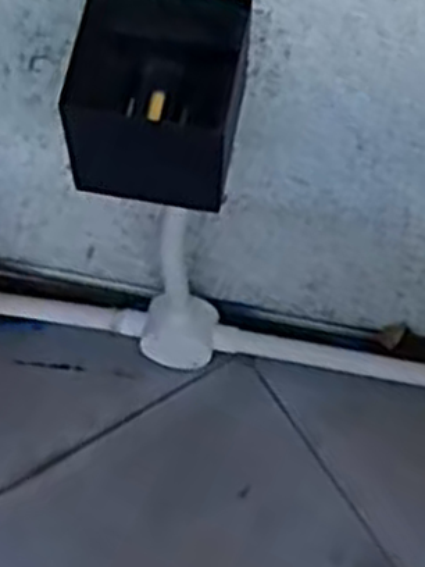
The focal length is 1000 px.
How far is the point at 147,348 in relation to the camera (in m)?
0.885

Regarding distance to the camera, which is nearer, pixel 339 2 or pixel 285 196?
pixel 339 2

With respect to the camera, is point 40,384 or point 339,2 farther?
point 40,384

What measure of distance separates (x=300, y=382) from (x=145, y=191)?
0.313 meters

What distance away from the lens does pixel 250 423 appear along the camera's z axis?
86.9 centimetres

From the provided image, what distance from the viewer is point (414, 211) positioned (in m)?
0.777

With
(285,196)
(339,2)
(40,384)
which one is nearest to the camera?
(339,2)

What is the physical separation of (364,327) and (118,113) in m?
0.375

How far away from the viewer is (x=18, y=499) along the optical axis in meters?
0.849

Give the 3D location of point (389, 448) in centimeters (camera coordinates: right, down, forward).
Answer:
(15.4, 14.3, 86.5)

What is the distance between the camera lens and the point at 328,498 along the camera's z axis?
846 mm

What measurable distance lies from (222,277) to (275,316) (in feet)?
0.210

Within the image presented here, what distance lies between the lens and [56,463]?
0.870 m

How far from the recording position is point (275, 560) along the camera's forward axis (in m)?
0.820

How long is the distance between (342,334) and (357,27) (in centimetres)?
35.4

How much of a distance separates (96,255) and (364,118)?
291 mm

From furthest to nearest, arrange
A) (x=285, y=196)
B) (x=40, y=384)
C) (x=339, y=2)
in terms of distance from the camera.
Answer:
(x=40, y=384) > (x=285, y=196) > (x=339, y=2)

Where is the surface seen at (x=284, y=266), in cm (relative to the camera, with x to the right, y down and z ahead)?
(6.2, -1.5, 85.8)

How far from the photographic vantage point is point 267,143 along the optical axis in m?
0.734

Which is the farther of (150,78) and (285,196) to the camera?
(285,196)

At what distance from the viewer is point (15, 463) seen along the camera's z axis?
34.38 inches

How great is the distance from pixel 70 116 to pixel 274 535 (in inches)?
16.28

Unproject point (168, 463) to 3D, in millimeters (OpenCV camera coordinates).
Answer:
(-37, 153, 855)
